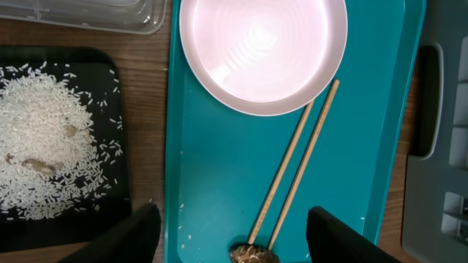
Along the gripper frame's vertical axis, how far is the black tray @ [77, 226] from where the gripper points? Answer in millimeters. Move 138 millimeters down.
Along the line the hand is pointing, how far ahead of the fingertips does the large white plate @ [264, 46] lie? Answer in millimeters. It's 215 millimeters.
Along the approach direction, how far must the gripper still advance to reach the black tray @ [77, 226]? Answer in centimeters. Roughly 11.8 centimeters ahead of the tips.
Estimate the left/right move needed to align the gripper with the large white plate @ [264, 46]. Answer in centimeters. My estimate is 3.4 centimeters right.
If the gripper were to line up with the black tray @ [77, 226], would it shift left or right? Hmm, left.
